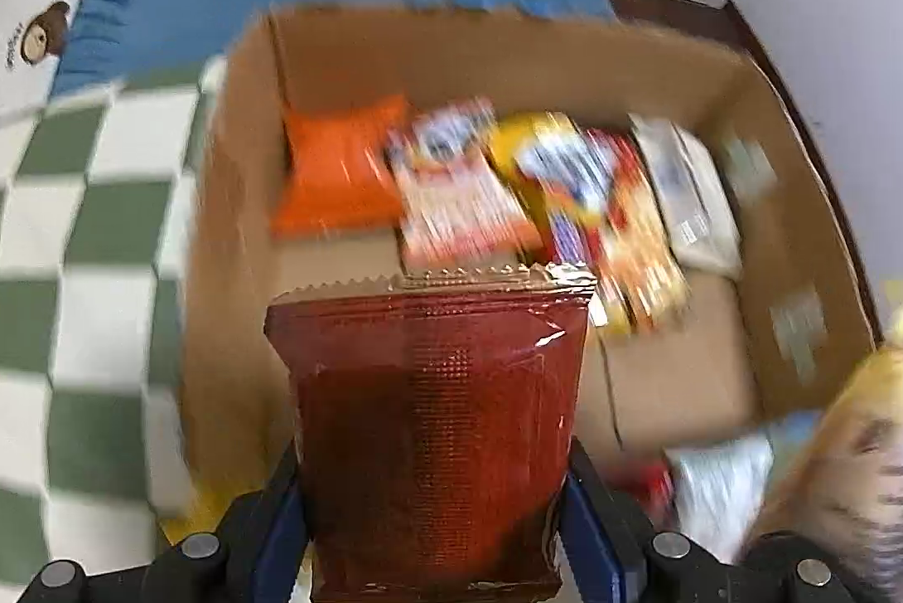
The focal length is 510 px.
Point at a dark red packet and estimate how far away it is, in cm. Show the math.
Pixel: (430, 387)
Endpoints: (299, 463), (572, 424)
Size in the image = √((572 − 299)² + (463 − 424)²) = 276 px
True size ≈ 5.3 cm
Depth = focal length × true size ÷ size in the image = 510 × 5.3 ÷ 276 = 9.8 cm
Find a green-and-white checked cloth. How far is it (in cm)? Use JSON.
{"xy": [35, 342], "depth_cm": 27.7}
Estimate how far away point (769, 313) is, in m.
0.30
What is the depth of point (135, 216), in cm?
31.0
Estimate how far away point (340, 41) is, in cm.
28.1
